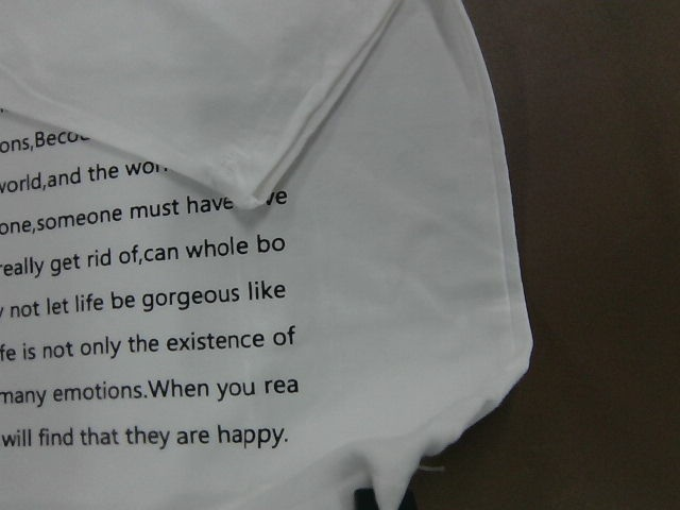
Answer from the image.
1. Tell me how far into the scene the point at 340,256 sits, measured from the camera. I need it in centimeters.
22.8 cm
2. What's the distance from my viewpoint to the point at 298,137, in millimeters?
235 mm
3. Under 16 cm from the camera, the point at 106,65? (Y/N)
N
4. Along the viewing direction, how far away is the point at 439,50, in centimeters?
22.6 cm
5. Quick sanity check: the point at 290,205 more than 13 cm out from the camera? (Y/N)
Y
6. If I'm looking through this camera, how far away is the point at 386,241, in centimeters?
22.5 cm
